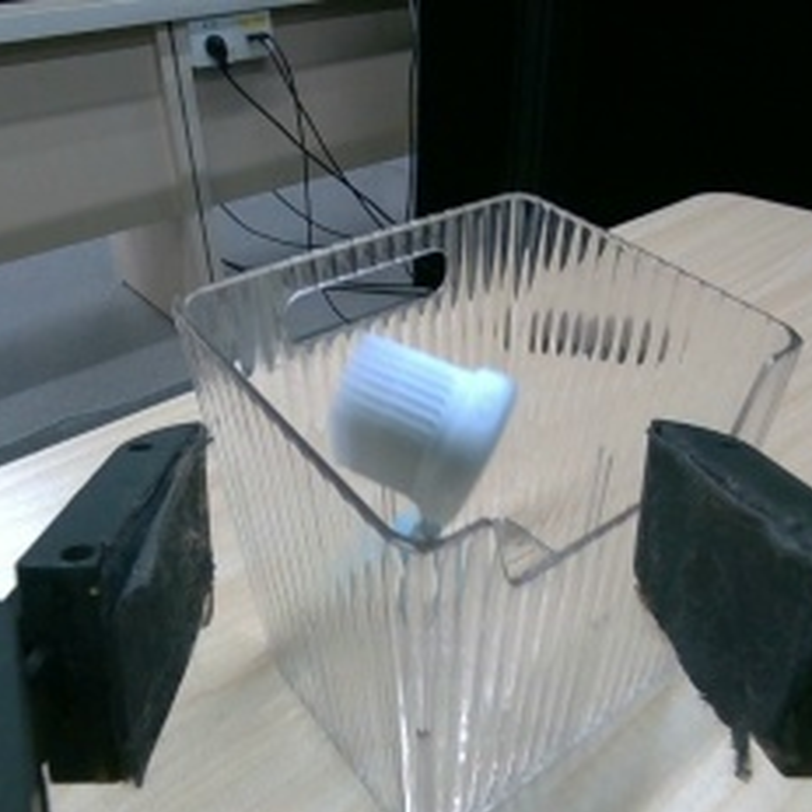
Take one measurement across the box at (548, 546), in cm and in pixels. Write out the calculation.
Physical span: about 14.1 cm
Edges: (453, 211), (601, 729)
Apparent span = sqrt((601 - 453)^2 + (729 - 211)^2) = 539 px
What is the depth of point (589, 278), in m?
0.202
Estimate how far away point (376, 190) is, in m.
1.799
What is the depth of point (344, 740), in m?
0.192
